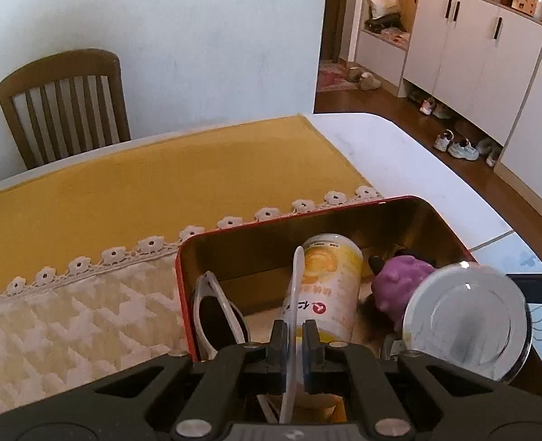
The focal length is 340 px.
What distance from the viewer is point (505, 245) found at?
0.295 metres

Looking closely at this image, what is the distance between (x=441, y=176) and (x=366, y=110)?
6.593ft

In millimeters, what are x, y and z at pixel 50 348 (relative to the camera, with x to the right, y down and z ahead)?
(-171, 93, 205)

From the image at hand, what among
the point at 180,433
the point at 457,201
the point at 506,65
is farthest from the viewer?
the point at 506,65

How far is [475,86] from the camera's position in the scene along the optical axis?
1.677 metres

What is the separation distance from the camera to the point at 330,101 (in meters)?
2.278

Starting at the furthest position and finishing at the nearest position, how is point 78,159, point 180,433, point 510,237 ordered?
point 78,159, point 510,237, point 180,433

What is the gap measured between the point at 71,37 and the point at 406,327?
1.073 meters

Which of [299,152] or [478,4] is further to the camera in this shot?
[478,4]

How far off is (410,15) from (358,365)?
295.4 centimetres

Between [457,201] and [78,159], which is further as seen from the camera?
[78,159]

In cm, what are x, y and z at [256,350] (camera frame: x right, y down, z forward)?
(-0.5, 4.0, 10.1)

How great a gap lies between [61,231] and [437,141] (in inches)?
79.62

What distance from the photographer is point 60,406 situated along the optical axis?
0.058 metres

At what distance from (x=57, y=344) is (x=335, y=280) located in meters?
0.210

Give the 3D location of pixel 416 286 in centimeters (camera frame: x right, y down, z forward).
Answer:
(9.0, 4.0, 19.4)

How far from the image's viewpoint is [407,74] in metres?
2.210

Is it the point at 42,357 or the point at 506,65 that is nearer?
the point at 42,357

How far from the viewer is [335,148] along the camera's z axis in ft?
1.295

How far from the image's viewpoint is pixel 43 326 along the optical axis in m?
0.217

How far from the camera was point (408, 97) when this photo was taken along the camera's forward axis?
2.376 m

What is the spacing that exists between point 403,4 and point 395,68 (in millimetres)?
643

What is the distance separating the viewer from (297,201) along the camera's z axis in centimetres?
32.2
